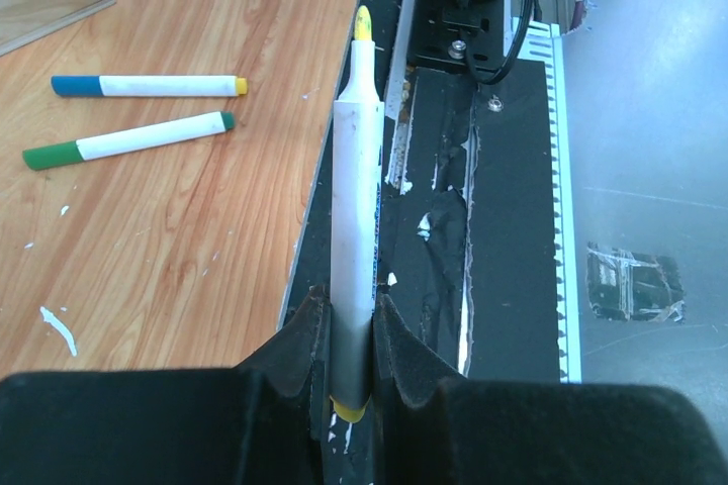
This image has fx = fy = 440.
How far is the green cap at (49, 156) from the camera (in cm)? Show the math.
Real span ~ 3.1 cm
Endpoints: (24, 161), (79, 151)
Span in the image = sqrt((79 - 24)**2 + (161 - 151)**2) = 56 px
Distance from the camera = focal length * real span / span in the image = 440 * 3.1 / 56 = 24.4 cm
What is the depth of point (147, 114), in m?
0.28
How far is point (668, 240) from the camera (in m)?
0.27
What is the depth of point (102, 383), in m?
0.03
